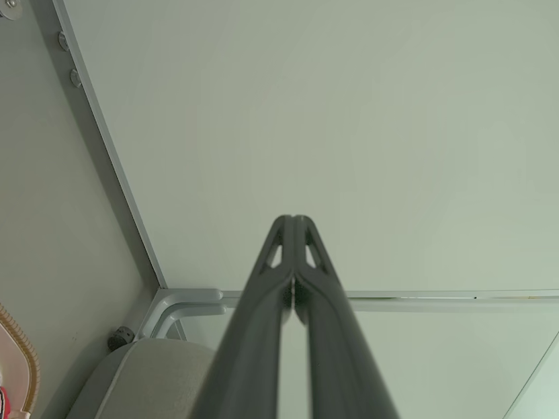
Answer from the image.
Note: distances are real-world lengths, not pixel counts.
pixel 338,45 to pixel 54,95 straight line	55.3 cm
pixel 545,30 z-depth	50.2 cm
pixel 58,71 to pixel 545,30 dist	88.2 cm
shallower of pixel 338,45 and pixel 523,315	Pixel 338,45
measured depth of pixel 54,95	63.8 cm
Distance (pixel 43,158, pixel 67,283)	25.6 cm
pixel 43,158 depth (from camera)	61.2 cm
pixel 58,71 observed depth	64.5 cm
